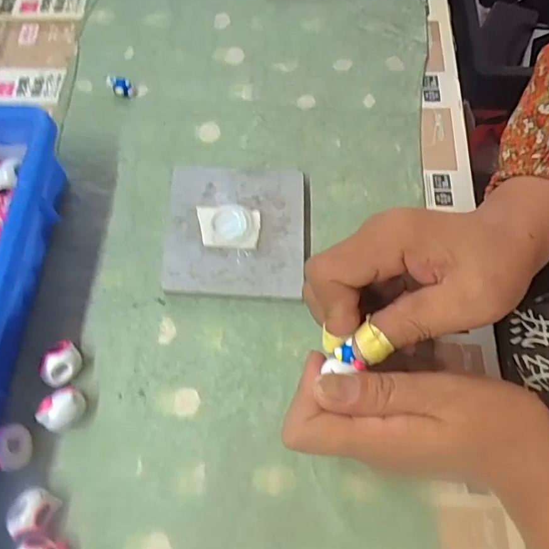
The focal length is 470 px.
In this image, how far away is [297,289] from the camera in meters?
0.314

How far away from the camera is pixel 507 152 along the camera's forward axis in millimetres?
309

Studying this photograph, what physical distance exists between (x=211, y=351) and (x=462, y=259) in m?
0.168

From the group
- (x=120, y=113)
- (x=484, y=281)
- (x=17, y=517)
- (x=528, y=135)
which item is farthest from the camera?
(x=120, y=113)

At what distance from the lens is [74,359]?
29.4 centimetres

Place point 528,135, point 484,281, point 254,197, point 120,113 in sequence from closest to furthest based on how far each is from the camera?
point 484,281
point 528,135
point 254,197
point 120,113

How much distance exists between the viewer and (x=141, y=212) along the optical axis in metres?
0.345

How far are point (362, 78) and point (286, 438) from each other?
29.6 cm

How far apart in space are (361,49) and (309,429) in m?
0.318

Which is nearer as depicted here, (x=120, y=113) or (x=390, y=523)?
(x=390, y=523)

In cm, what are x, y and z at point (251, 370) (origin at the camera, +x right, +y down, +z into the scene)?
(-1.5, 6.2, 30.8)

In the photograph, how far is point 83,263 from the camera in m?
0.334

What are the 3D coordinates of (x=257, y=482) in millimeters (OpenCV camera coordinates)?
(-10, 123, 281)

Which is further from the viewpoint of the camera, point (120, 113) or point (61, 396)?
point (120, 113)

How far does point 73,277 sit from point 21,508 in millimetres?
145

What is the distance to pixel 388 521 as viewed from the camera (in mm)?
274

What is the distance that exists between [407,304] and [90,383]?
0.204 m

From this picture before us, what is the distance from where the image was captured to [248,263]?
322mm

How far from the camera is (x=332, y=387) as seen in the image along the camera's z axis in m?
0.232

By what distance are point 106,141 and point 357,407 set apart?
0.278 metres

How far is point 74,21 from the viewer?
0.405 metres

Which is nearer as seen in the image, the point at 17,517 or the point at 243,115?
the point at 17,517

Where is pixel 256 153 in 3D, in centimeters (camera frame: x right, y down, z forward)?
(-1.4, -9.4, 36.2)
